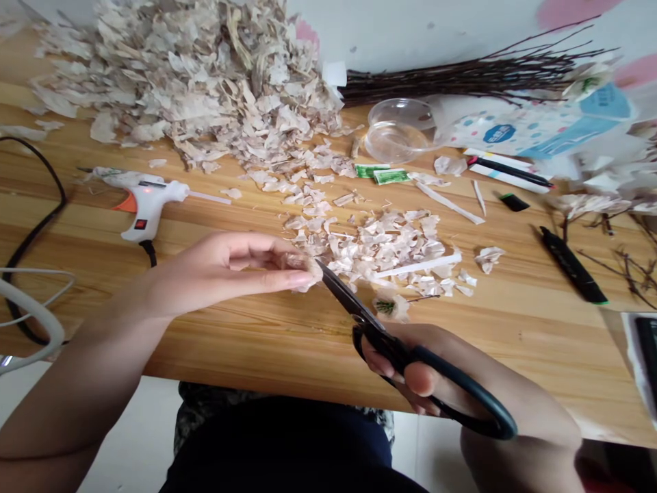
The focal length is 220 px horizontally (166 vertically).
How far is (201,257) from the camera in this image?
12.6 cm

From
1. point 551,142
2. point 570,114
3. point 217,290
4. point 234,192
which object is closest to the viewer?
point 217,290

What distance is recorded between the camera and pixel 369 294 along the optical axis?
0.274m

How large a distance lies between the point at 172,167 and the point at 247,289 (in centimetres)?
26.9

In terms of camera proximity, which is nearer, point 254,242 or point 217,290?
point 217,290

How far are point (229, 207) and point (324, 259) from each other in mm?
148

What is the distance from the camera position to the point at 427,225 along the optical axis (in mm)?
326

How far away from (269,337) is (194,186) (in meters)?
0.259

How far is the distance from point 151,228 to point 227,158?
0.160m

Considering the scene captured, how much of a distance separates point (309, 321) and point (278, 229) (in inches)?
5.84

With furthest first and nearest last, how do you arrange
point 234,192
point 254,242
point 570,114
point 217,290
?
point 570,114 → point 234,192 → point 254,242 → point 217,290

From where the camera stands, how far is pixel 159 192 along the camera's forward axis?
219 mm

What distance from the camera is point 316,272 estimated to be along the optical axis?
0.142 metres

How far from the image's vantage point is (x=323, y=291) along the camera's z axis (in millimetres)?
261

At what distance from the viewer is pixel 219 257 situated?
5.16 inches

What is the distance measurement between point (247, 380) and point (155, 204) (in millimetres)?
267

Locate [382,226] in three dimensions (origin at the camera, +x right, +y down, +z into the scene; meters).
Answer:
(0.067, -0.034, 0.297)

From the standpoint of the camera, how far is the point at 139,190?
21.3 centimetres

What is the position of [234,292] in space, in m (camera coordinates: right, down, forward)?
(-0.055, 0.036, 0.118)

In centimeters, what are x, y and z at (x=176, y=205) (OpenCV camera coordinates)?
(-18.9, -6.8, 23.9)

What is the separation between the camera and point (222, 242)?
13.5 cm

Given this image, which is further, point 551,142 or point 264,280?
point 551,142
